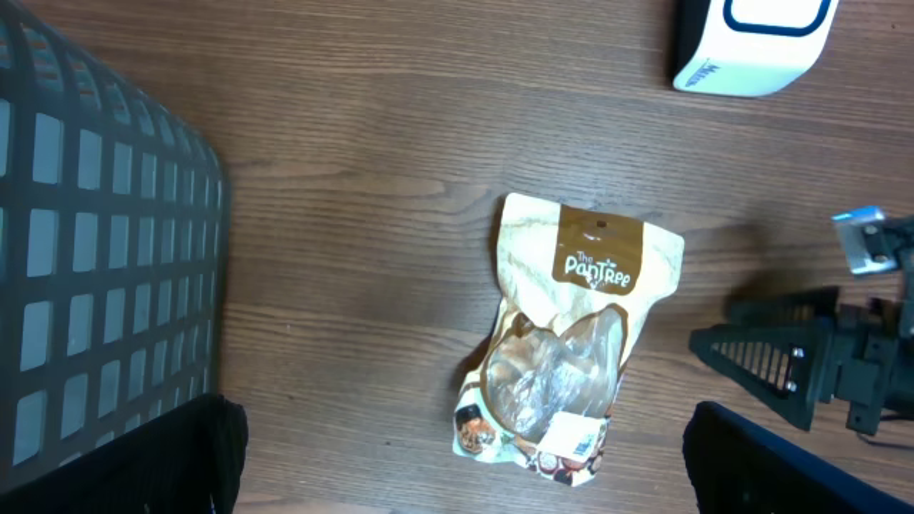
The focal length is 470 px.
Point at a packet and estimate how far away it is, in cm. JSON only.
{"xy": [589, 263], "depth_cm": 35.3}
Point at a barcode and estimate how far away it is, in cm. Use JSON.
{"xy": [581, 450], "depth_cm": 37.2}
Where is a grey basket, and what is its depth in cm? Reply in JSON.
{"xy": [116, 186], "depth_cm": 22.5}
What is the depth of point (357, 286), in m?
0.394
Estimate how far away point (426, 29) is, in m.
0.389
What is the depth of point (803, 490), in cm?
6.4
